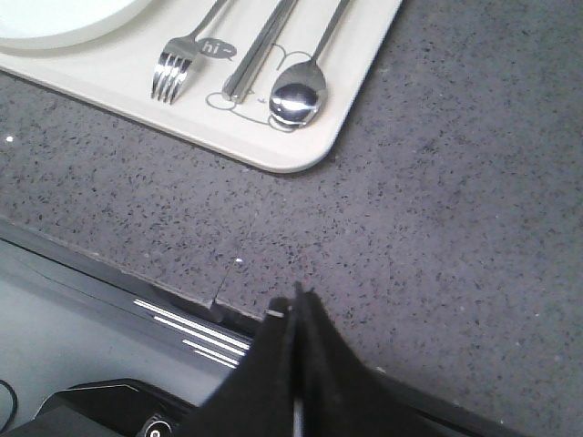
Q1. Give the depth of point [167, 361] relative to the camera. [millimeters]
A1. 1017 mm, roughly.

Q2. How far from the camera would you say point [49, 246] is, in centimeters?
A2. About 27 cm from the camera.

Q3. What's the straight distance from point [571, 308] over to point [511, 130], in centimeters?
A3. Just about 12 cm.

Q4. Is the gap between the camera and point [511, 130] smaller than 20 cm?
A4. No.

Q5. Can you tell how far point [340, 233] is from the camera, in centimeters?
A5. Its depth is about 27 cm.

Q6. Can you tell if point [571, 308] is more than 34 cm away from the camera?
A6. No.

